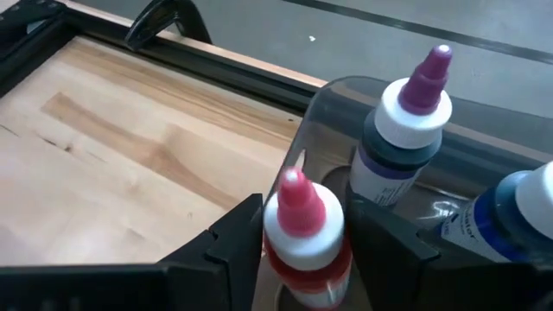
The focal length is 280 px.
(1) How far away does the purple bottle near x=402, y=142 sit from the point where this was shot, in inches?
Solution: 4.4 inches.
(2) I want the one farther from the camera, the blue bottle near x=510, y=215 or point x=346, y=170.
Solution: Point x=346, y=170.
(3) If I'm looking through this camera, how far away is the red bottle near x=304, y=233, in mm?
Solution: 86 millimetres.
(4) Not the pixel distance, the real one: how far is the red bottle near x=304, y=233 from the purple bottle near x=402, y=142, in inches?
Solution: 2.3 inches.
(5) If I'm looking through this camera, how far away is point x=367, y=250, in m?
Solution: 0.084 metres.
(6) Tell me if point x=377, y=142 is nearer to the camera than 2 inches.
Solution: Nope.
